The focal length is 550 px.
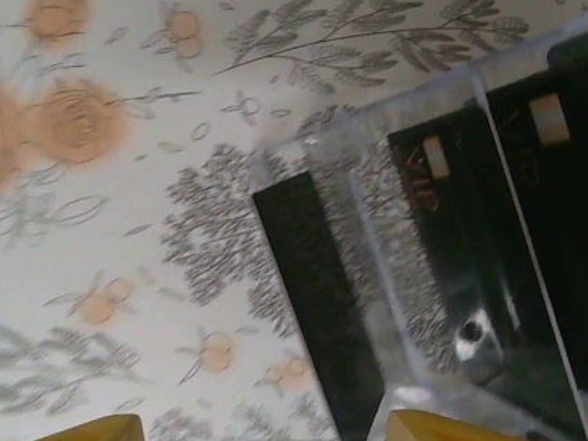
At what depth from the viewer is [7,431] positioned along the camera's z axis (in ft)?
0.654

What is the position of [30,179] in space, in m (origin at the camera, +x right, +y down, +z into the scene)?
(-0.096, -0.015, 0.192)

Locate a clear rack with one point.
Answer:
(535, 160)

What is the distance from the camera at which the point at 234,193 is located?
198 millimetres

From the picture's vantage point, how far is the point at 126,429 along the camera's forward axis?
3.22 inches

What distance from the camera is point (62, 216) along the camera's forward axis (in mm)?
194

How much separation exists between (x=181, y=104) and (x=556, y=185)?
0.123m

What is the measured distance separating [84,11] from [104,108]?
34mm

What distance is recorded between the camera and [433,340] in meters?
0.207

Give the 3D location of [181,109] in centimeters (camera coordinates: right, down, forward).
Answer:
(-4.0, -4.0, 19.4)

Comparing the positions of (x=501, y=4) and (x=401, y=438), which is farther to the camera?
(x=501, y=4)

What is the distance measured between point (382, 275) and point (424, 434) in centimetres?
12.5

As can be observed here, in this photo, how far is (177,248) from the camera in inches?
7.80

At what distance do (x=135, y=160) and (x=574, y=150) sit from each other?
138mm

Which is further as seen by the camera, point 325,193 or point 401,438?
point 325,193

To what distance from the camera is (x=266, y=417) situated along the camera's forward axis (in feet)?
0.673

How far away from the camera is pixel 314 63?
19.6 centimetres
